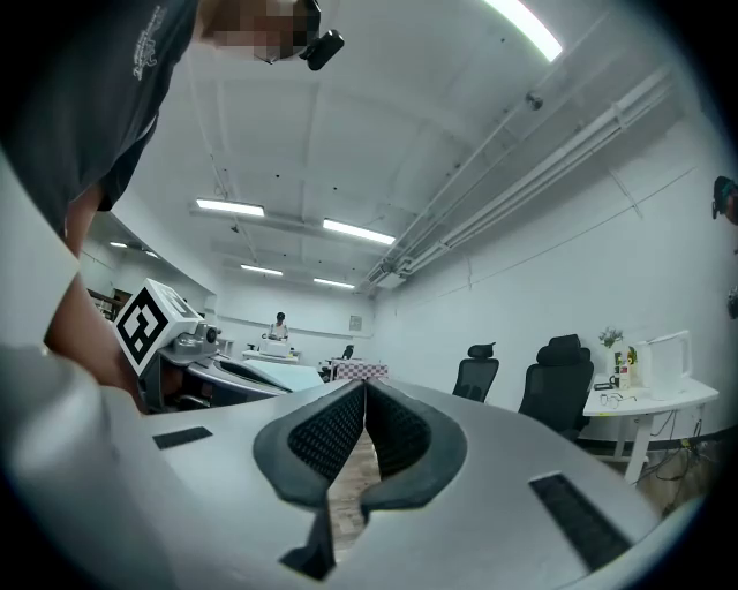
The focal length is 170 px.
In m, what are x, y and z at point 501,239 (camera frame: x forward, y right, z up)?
(2.155, 1.985, 0.790)

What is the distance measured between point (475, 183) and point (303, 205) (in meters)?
2.93

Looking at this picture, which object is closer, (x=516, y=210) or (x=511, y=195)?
(x=511, y=195)

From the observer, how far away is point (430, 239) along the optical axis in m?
3.54

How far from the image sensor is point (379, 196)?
9.515 ft

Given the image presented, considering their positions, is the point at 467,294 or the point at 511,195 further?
the point at 467,294

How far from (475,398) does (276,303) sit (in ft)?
18.45

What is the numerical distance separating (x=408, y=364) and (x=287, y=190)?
441.9cm

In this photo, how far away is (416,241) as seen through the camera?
3.37 meters

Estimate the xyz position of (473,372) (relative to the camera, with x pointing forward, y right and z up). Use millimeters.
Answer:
(1454, 1031, -787)

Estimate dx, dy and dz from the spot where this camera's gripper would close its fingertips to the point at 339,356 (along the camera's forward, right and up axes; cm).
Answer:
(533.7, -90.1, -205.5)

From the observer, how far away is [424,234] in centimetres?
312.7

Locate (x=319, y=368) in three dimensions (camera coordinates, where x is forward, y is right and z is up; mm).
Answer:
(5197, -1514, -2432)

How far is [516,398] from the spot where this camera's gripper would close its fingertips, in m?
2.58

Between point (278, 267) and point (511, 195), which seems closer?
point (511, 195)

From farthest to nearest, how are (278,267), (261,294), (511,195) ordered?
(261,294) → (278,267) → (511,195)

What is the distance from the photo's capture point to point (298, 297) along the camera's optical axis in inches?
216.68

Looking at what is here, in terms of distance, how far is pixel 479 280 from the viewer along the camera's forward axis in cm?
247.5

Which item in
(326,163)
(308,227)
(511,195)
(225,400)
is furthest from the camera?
(308,227)

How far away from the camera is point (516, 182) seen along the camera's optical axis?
138.6 centimetres

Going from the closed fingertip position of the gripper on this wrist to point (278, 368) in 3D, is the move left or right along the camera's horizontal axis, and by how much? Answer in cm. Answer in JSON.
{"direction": "left", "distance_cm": 89.6}

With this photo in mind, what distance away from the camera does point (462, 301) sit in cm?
272.5

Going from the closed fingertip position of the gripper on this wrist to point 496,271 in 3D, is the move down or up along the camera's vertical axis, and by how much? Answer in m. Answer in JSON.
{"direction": "up", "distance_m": 0.357}

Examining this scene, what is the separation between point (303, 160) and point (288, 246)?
2.43 m

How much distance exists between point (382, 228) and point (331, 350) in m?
4.03

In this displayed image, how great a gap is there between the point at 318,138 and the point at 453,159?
202.4 centimetres

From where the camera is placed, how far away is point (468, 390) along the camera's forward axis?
1.39 m
